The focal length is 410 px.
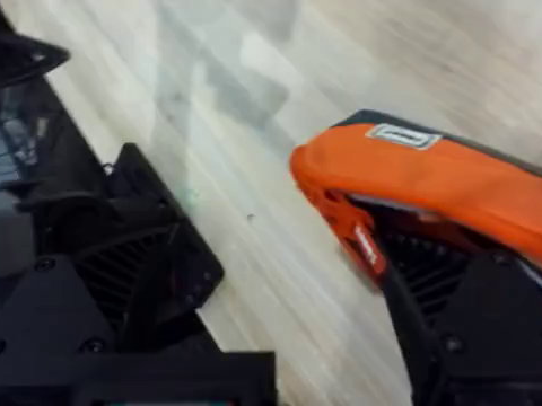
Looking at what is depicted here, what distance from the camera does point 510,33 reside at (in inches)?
9.34

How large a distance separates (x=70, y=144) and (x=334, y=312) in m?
2.472

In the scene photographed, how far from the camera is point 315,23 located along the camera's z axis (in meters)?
0.316

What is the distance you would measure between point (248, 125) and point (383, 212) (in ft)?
0.636

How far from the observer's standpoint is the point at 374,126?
253 millimetres

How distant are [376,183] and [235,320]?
0.256 meters

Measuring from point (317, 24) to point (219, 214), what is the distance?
0.645ft

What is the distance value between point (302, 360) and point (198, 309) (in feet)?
0.450

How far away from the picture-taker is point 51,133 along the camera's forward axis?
8.422 ft

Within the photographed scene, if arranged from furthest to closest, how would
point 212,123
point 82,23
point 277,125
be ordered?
point 82,23 > point 212,123 > point 277,125

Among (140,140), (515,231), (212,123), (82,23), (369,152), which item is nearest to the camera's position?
(515,231)

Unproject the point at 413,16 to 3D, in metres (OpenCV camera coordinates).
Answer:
(0.094, -0.123, 0.270)

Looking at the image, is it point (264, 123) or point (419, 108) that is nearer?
point (419, 108)

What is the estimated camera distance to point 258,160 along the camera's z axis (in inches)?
14.56

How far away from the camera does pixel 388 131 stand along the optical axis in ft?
0.805

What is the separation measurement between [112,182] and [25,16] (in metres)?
0.342

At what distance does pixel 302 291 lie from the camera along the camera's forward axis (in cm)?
35.5

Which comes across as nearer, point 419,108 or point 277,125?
point 419,108

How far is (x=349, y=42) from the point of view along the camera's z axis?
0.987 feet

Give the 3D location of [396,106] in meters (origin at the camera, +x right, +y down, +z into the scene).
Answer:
(0.087, -0.067, 0.285)

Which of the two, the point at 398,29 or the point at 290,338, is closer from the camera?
the point at 398,29

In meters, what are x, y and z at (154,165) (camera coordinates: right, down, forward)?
(-0.132, -0.043, 0.467)

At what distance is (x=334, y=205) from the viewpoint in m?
0.212
